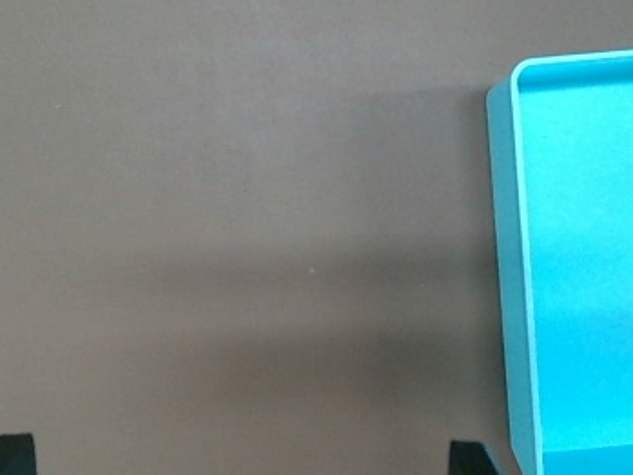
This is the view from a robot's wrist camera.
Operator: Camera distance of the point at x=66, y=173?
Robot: 54.9 centimetres.
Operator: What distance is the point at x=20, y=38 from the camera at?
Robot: 53.4 centimetres.
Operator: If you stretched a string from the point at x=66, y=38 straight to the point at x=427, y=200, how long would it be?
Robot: 31.0 centimetres.
